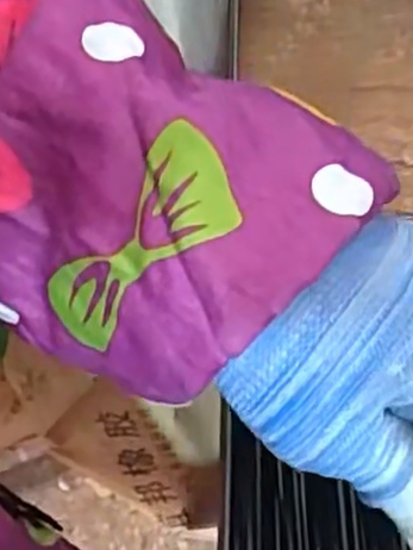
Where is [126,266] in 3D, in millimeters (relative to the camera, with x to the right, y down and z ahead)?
(-20, -3, 210)

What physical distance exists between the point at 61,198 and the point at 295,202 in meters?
0.063

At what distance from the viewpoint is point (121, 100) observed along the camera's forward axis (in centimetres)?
20.3

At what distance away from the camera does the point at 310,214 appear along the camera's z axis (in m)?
0.199

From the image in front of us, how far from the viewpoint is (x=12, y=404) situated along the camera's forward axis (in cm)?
78.6

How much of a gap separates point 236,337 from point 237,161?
0.046 meters

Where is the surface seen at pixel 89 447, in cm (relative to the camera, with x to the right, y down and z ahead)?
(-9.7, 14.4, 71.7)

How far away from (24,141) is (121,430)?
0.506 metres

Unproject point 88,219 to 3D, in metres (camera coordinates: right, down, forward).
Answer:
(-0.030, -0.015, 0.214)

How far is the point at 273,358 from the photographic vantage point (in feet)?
0.667

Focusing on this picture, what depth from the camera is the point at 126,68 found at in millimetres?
207

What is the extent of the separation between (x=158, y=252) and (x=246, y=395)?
0.044m

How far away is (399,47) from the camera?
42.0 centimetres

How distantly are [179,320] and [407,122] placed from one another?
0.786 ft

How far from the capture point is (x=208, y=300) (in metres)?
0.198

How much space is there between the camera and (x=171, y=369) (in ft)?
0.696

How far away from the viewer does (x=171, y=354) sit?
0.682ft

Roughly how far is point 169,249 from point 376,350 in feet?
0.183
